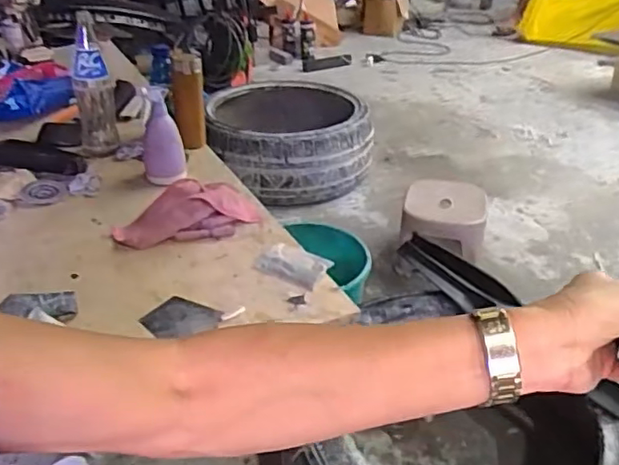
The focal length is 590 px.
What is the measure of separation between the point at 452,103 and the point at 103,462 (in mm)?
2202

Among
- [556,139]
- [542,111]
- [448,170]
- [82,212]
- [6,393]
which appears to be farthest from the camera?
[542,111]

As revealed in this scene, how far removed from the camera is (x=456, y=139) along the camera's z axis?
2.40 m

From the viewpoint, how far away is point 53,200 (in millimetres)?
1146

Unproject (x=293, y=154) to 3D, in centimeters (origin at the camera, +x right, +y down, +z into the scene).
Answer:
(-5.0, -24.4, 183.3)

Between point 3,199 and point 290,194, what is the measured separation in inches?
36.68

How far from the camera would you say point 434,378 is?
36.0 centimetres

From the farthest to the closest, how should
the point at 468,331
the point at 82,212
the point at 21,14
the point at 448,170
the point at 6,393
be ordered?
the point at 448,170 → the point at 21,14 → the point at 82,212 → the point at 468,331 → the point at 6,393

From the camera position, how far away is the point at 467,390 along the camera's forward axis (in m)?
0.36

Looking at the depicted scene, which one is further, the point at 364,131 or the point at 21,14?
the point at 364,131

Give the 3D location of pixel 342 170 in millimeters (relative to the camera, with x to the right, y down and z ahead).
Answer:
(108, -204, 1923)

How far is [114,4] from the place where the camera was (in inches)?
100.92

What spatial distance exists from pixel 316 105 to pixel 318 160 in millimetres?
465

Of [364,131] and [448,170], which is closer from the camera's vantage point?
[364,131]

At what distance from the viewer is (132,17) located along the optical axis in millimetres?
2488

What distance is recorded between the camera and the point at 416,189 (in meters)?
1.65

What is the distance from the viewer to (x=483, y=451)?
114.4 centimetres

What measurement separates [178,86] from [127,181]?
0.25 m

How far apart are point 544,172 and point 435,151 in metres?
0.41

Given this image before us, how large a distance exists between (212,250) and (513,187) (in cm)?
146.6

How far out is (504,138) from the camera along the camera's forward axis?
7.855ft

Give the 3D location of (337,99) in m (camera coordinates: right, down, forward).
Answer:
(0.106, -0.504, 2.228)

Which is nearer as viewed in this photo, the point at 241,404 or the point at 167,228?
the point at 241,404
